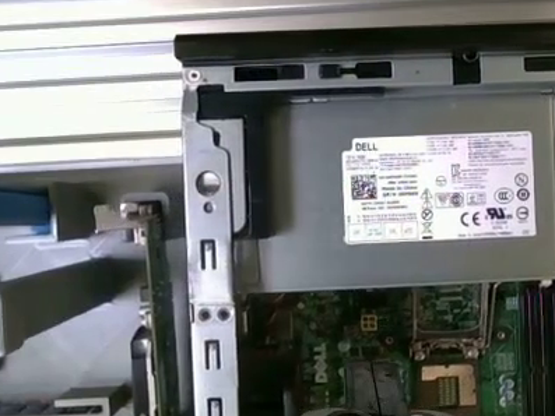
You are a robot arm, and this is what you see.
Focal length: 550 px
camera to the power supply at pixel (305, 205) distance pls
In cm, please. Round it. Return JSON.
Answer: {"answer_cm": 22}
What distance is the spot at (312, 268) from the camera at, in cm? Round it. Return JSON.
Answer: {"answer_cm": 22}
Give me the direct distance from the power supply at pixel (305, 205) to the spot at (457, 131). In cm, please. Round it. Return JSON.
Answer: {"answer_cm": 7}
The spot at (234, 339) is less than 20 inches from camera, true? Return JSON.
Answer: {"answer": true}
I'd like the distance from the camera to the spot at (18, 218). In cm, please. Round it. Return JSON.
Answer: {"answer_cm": 32}
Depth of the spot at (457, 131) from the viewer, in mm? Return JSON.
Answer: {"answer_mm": 218}
